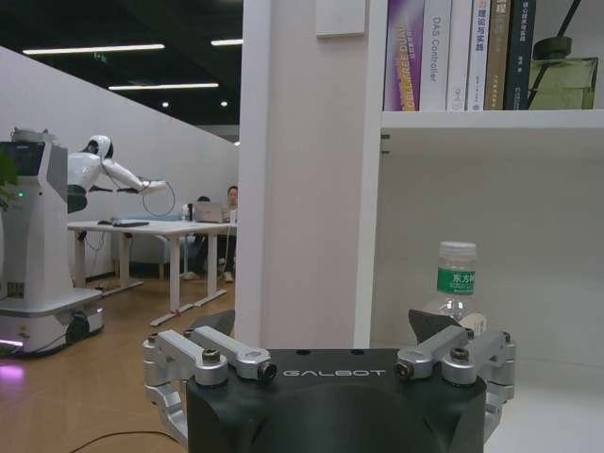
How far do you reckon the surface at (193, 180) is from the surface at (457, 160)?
Close to 5506 millimeters.

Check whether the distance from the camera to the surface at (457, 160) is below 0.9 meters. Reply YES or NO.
YES

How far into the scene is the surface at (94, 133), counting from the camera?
About 4027 millimeters from the camera.

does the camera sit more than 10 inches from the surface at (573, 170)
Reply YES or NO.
YES

